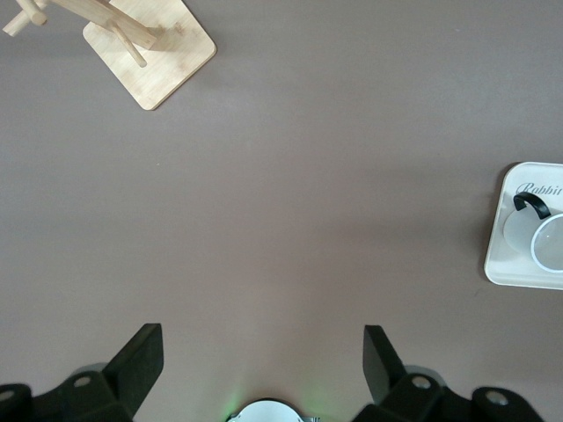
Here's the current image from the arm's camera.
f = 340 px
From the camera, how far is the spot at (233, 196)?
(A) 2.36 meters
(B) 1.20 meters
(C) 0.61 meters
(D) 0.31 meters

C

From the camera, how far is the spot at (465, 238)?
(A) 1.32 meters
(B) 0.60 meters

B

From the camera, how far is the spot at (370, 98)?
(A) 0.32 meters
(B) 0.95 meters
(C) 0.56 meters

C

From the camera, how far is the spot at (493, 156)?
(A) 0.57 meters
(B) 0.31 meters
(C) 1.84 meters
(D) 1.02 meters

A

From the camera, how far is the spot at (295, 32)?
(A) 0.38 meters
(B) 0.27 meters
(C) 0.54 meters

C

From the camera, how far is the spot at (454, 368)?
(A) 0.47 meters
(B) 0.67 meters
(C) 0.95 meters

B

From the viewpoint of this shot, is the spot at (203, 227) under 0.83 meters away?
(A) No
(B) Yes

B

Estimate, in the real 3D scene, the distance from the spot at (370, 98) to the spot at (454, 368).
(A) 0.87 meters
(B) 0.54 meters

B

